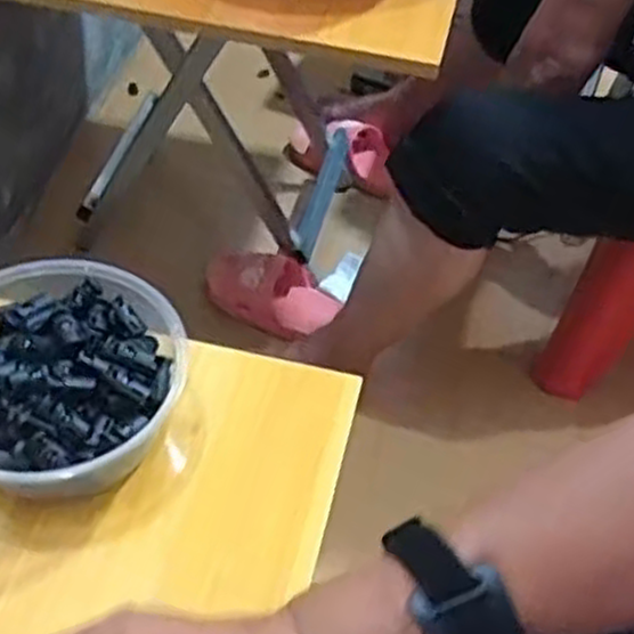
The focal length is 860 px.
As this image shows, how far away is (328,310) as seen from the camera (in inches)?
48.66

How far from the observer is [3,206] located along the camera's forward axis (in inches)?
50.41

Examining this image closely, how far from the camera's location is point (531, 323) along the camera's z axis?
1264 mm

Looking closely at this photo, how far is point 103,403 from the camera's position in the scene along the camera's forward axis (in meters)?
0.44

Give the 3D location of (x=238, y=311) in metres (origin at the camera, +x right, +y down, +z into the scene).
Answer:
(-0.115, -0.003, 1.254)

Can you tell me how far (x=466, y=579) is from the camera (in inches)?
12.71

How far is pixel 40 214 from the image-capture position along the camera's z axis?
1.34 meters

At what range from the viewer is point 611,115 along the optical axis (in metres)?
0.90

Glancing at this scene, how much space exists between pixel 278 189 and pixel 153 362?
99.5 centimetres

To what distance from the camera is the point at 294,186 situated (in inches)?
56.11

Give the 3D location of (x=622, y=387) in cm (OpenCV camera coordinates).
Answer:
(40.5, 9.8, 115.7)

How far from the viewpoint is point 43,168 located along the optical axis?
1341 mm

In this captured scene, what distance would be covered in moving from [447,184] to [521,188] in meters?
0.07

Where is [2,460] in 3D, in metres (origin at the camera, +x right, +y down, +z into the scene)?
(-0.154, 0.071, 0.412)
